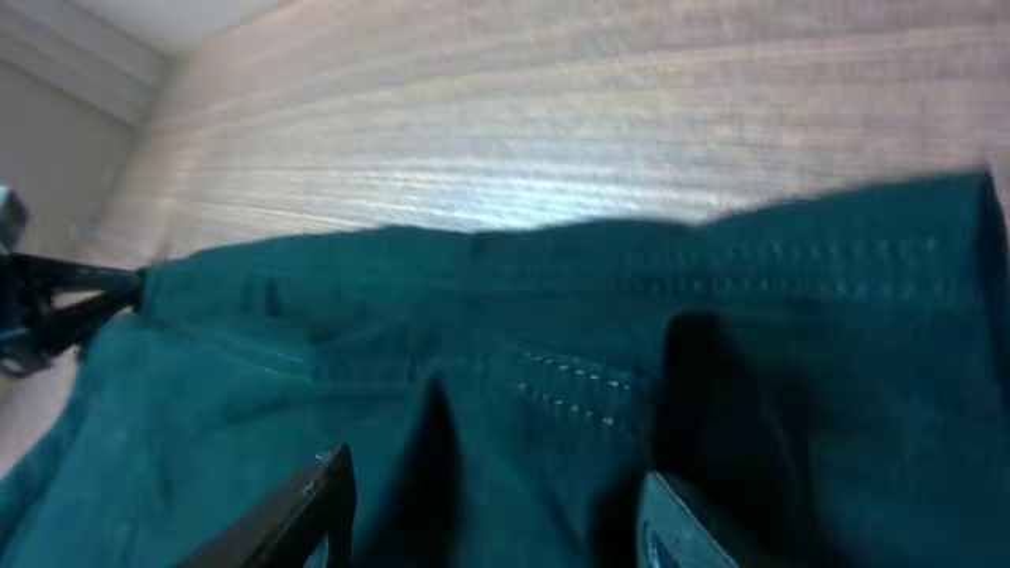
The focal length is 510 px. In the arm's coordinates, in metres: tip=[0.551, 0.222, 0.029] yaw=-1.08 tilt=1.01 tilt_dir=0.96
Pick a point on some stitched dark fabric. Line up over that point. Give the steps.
Stitched dark fabric: at (759, 352)
Where the gripper would land: (593, 480)
Offset right in the image ≈ 0.043 m
Offset up in the image ≈ 0.023 m
Image right, in the arm's axes = (cos(yaw), sin(yaw)) = (cos(-1.08), sin(-1.08)) = (0.471, -0.882)
Image up, in the arm's axes = (-sin(yaw), cos(yaw)) = (0.882, 0.471)
Move = offset right × image right + offset up × image up = 0.043 × (0.471, -0.882) + 0.023 × (0.882, 0.471) = (0.041, -0.027) m
New position = tip + move = (0.551, 0.222) + (0.041, -0.027) = (0.592, 0.195) m
Distance to move = √(0.041² + (-0.027)²) = 0.049 m
Already lined up (within 0.02 m)? 0.049 ≥ 0.02, so no
